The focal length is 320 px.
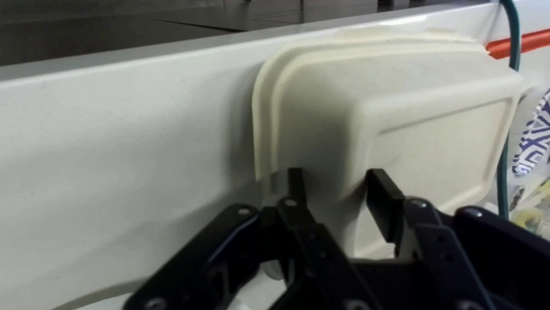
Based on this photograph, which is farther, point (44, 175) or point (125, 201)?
point (125, 201)

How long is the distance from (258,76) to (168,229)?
10.3 cm

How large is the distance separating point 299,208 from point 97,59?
0.369 feet

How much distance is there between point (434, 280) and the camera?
0.078 metres

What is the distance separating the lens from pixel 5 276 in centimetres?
14.5

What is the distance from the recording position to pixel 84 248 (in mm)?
161

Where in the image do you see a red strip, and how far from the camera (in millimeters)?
(533,42), 388 millimeters

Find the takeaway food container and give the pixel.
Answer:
(434, 147)

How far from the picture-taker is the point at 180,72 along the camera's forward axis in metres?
0.156

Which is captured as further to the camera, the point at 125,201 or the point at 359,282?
the point at 125,201

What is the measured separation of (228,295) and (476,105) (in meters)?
0.179

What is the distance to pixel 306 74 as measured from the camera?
16.4 cm

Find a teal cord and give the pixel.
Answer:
(503,172)

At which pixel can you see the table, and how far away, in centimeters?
[129,137], 15.4 centimeters

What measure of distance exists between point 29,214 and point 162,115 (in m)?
0.073

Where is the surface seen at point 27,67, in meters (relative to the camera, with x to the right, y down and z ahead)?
(-0.105, -0.037, 0.133)

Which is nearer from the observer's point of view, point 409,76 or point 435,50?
point 409,76

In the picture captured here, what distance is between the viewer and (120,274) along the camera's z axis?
0.584 ft

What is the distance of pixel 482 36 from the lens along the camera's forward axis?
12.37 inches

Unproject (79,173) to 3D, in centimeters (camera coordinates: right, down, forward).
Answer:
(-9.2, 0.8, 14.7)

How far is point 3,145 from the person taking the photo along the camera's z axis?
4.97 inches
